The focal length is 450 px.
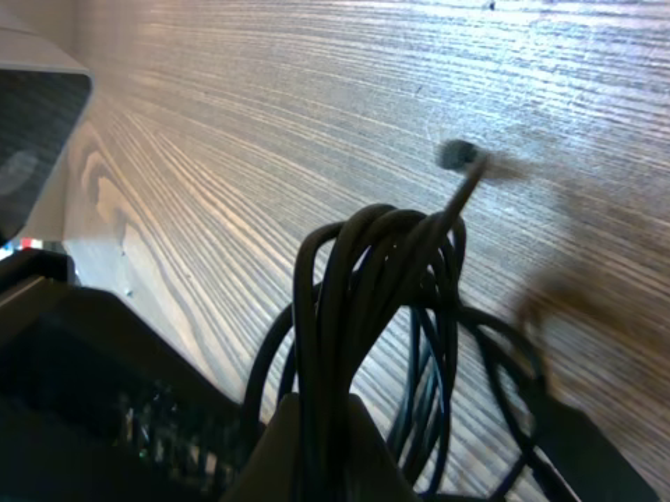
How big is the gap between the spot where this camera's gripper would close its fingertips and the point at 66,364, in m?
0.064

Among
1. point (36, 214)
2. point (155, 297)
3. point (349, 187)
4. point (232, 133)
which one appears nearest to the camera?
point (349, 187)

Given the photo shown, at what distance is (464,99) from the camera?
6.64 inches

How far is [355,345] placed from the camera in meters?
0.085

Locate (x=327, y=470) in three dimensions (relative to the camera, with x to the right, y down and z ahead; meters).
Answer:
(-0.001, 0.037, 0.076)

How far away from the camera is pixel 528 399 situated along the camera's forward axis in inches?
5.93

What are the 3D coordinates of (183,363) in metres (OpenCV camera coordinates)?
(-0.038, 0.029, 0.114)

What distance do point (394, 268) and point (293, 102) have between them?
6.91 inches

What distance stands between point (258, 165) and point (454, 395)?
0.575ft

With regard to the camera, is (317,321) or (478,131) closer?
(317,321)

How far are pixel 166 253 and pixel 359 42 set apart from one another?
0.268 metres

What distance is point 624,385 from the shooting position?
0.133m

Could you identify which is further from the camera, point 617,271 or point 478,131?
point 478,131

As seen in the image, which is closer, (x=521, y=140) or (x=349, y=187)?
(x=521, y=140)

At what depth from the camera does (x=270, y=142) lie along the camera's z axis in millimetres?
267

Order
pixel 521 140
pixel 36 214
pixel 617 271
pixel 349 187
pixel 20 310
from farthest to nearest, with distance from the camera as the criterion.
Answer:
pixel 36 214 > pixel 349 187 > pixel 521 140 > pixel 617 271 > pixel 20 310

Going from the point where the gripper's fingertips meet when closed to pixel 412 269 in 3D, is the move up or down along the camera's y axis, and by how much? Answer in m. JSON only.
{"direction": "up", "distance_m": 0.030}

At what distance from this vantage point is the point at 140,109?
1.444 feet

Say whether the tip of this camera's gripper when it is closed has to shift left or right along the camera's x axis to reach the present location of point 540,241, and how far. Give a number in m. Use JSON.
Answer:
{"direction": "right", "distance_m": 0.070}

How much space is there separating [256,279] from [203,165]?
0.109 metres

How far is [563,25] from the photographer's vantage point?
0.464 feet

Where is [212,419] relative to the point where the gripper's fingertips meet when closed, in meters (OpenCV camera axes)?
(-0.028, 0.007, 0.017)

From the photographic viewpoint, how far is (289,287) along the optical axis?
0.258 m

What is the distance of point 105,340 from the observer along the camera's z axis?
0.355ft

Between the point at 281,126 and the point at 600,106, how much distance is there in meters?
0.167

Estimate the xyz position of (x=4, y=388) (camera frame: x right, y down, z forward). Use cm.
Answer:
(-7.2, 3.0, 9.7)

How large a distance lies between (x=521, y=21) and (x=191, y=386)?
0.502ft
